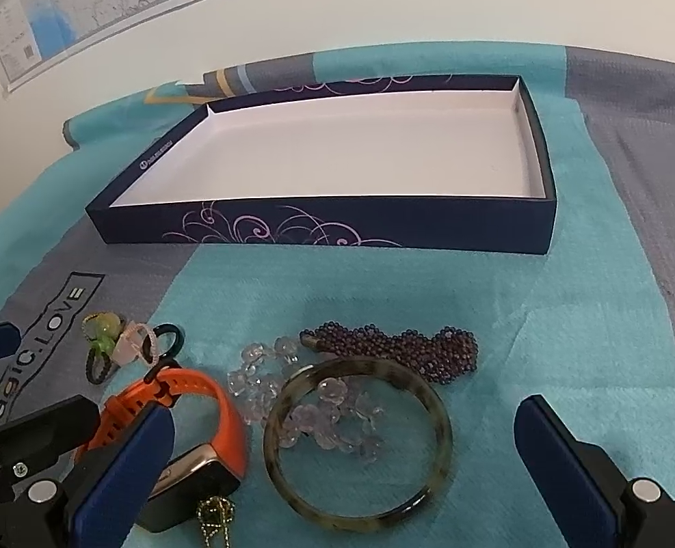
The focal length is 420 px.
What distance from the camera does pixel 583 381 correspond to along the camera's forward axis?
0.415ft

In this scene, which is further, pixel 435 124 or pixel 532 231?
pixel 435 124

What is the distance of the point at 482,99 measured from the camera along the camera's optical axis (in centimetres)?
29.1

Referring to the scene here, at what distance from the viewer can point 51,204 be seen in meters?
0.357

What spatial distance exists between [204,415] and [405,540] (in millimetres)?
87

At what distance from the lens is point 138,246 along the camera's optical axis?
25.1 centimetres

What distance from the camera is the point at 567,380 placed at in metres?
0.128

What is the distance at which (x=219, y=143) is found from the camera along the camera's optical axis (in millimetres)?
336

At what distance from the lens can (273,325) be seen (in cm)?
17.8

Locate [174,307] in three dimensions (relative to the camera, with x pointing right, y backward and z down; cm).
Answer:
(-8.2, -20.0, 1.6)

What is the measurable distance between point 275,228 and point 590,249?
0.155m

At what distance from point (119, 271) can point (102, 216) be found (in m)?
0.043

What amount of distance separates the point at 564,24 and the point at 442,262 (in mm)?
291

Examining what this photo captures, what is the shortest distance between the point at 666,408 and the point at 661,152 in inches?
7.96

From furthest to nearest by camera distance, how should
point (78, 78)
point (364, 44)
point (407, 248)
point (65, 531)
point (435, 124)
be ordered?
1. point (78, 78)
2. point (364, 44)
3. point (435, 124)
4. point (407, 248)
5. point (65, 531)

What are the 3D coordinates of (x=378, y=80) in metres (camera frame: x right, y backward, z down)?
(0.032, -0.310, -0.154)

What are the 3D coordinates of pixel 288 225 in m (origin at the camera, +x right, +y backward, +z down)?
(-0.024, -0.207, -0.024)

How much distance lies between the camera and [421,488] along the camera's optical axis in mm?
112

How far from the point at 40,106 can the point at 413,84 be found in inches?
24.05

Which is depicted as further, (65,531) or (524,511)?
(524,511)

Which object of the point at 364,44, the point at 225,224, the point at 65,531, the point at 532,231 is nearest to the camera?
the point at 65,531

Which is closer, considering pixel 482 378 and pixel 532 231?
pixel 482 378

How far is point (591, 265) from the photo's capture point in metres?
0.165
